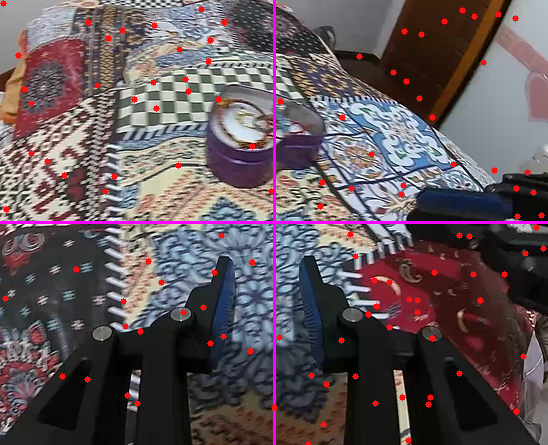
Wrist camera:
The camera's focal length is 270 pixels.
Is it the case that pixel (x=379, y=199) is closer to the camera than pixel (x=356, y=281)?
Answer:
no
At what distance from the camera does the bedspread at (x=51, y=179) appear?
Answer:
Looks like 16.5 cm.
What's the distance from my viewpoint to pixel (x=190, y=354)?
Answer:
Around 6.8 cm.
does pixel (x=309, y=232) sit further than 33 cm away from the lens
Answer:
no
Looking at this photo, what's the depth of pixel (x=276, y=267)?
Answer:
15.5 cm or so.
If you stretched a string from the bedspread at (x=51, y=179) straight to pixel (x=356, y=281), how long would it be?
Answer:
Somewhere around 24.7 cm.
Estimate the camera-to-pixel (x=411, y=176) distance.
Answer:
Pixel (x=411, y=176) sits about 23.8 cm away.
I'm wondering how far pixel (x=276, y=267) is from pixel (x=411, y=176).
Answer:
17.4 cm
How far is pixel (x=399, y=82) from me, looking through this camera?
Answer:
Its depth is about 167.3 cm.
